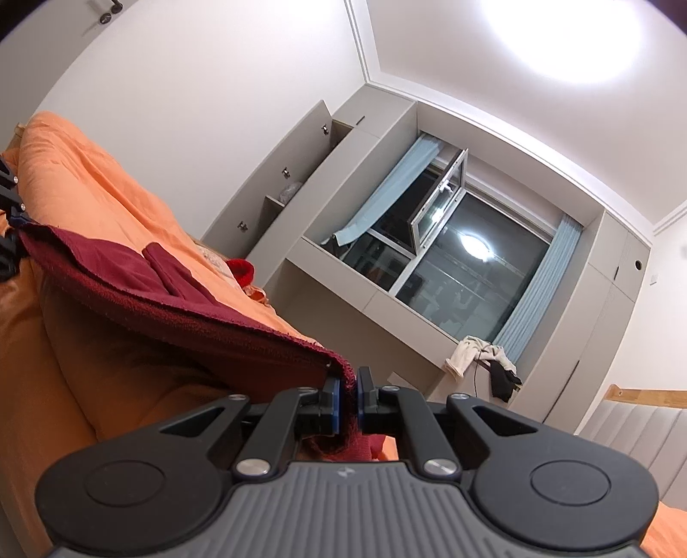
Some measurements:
[request] If I'm looking through this camera, how far away is the point at (487, 324), in metres? Digits only.
[reply] 2.63
[request] If I'm looking through this camera, how far away is the point at (191, 76), in metres? Digits only.
[reply] 1.28
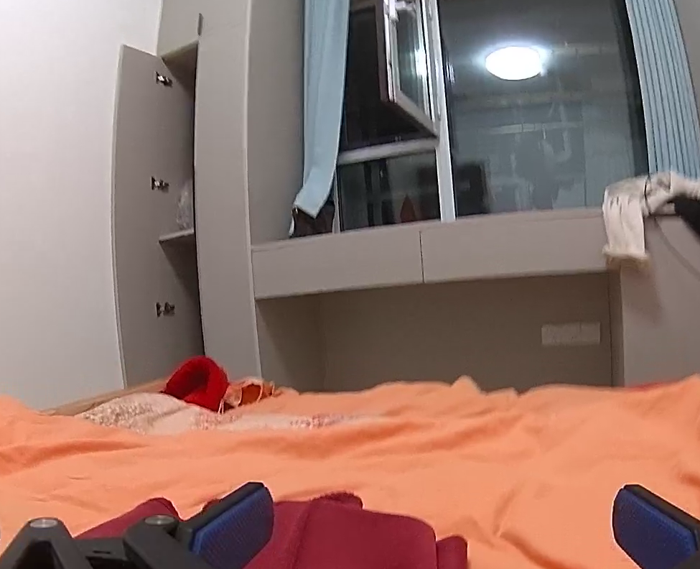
[request] If I'm looking through this camera, how far away is the point at (370, 167), in metres? Digits only.
[reply] 2.64
[request] If I'm looking through this camera, how far away is the point at (364, 108), in metres? Digits only.
[reply] 2.58
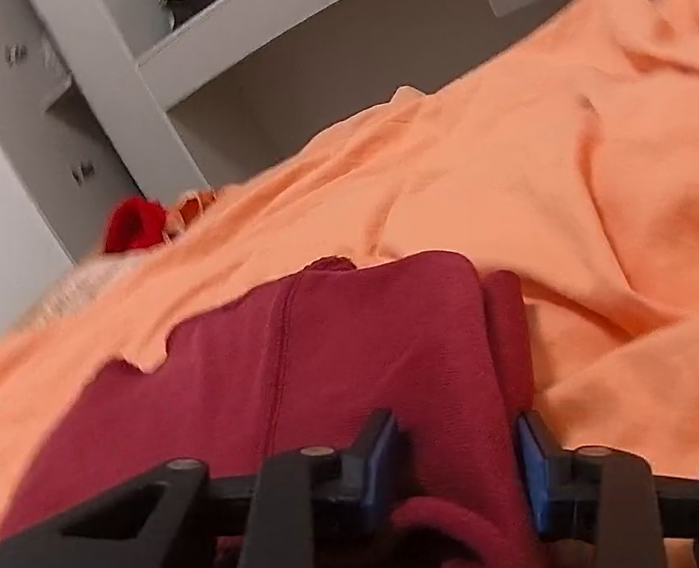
[request] If I'm looking through this camera, how far away is the point at (350, 13), in metres? Digits only.
[reply] 2.05
[request] If I'm looking through this camera, how far away is the point at (300, 67), in metres? Digits only.
[reply] 2.20
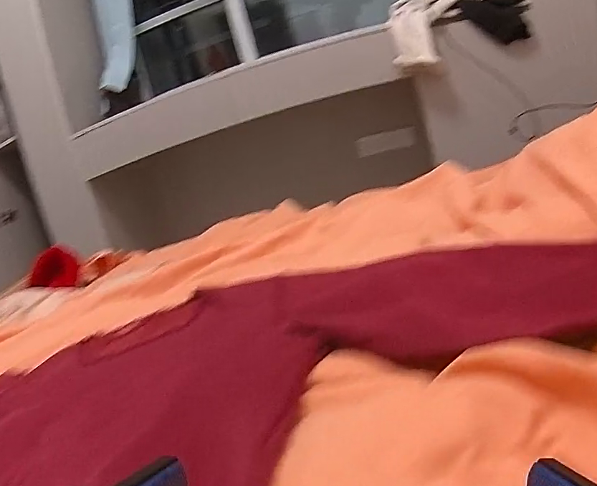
[request] If I'm looking through this camera, how far away is the point at (122, 171), in metres? Digits only.
[reply] 2.30
[request] If I'm looking through this camera, how far away is the point at (130, 238), in metres? Digits only.
[reply] 2.25
